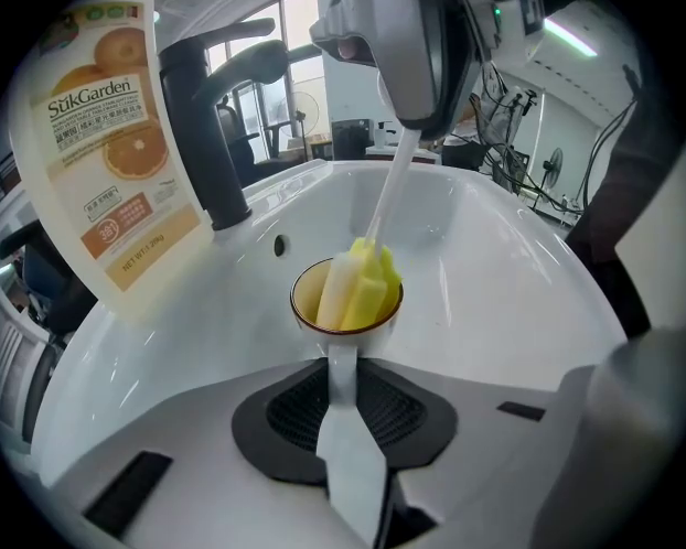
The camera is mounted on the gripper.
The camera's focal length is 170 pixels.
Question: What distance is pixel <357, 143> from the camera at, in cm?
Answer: 240 centimetres

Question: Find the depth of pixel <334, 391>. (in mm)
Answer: 87 millimetres

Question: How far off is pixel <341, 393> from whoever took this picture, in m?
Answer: 0.09 metres

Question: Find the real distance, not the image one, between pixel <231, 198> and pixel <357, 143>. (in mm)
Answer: 3137 millimetres

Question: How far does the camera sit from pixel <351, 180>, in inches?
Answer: 12 inches

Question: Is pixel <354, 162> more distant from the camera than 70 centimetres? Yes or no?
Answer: no

